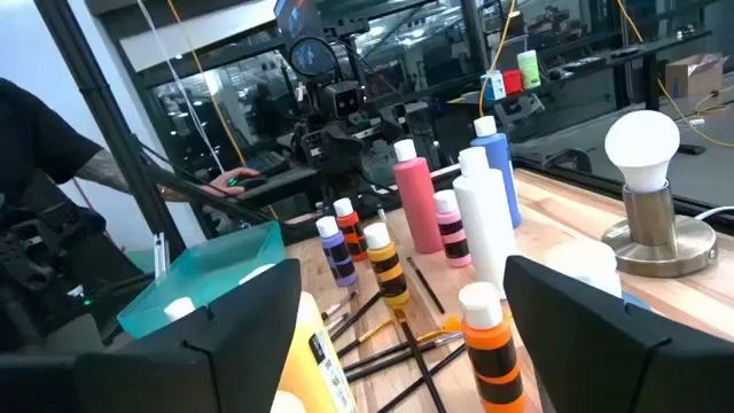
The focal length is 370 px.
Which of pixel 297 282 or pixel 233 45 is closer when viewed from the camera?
pixel 297 282

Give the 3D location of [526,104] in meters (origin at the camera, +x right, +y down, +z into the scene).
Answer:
(1.281, -0.867, 3.130)

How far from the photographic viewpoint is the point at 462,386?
30.9 centimetres

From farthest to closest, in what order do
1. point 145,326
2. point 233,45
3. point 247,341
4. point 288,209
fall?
1. point 233,45
2. point 288,209
3. point 145,326
4. point 247,341

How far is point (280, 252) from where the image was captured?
64.9 centimetres

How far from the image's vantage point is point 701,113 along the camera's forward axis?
10.448 ft

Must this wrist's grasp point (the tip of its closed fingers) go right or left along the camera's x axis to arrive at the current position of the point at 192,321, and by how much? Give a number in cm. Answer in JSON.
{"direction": "left", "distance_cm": 4.3}

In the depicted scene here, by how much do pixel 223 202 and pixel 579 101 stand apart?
147.52 inches

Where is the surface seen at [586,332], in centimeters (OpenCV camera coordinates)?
(4.1, 2.4, 7.2)

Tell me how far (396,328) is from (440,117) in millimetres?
3227

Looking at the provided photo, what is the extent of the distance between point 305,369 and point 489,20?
11.791 ft

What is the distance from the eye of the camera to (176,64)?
3.234 m

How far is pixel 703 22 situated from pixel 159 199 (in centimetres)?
437.1

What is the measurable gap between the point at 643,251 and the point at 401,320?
260 millimetres

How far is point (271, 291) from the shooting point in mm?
82

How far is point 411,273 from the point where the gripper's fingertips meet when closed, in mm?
409

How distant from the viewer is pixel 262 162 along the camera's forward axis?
4.333ft

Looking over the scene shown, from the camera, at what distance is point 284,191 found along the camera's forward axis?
1.137 meters

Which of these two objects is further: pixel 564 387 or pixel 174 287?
pixel 174 287

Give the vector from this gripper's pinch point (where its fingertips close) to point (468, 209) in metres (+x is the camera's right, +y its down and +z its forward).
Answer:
(0.083, -0.017, 0.264)

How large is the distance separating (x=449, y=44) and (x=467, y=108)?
1.084m

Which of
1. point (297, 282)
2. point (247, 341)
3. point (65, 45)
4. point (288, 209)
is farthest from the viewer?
point (288, 209)

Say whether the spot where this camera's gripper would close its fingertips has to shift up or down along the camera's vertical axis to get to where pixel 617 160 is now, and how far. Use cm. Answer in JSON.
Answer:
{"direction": "up", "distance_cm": 6.5}

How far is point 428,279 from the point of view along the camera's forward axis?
48.5cm

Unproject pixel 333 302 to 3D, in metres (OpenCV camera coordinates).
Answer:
(-0.057, 0.128, 0.502)

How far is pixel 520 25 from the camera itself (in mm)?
3210

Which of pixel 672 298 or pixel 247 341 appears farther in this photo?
pixel 672 298
